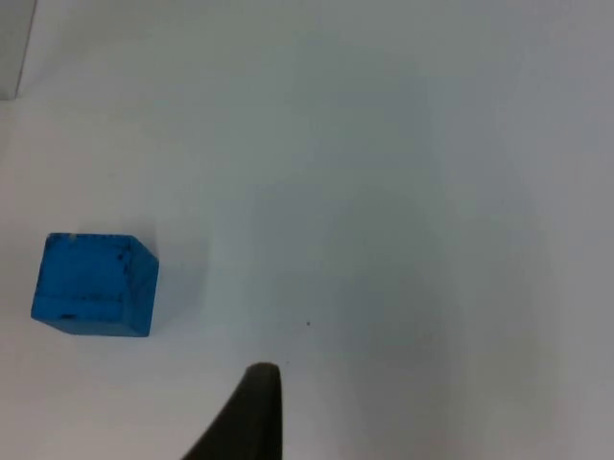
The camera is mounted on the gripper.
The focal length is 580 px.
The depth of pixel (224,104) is 418mm.
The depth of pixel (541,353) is 349mm.
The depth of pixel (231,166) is 400mm.
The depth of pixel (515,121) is 403mm.
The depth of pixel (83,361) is 358mm.
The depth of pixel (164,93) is 423mm.
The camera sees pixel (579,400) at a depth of 339mm.
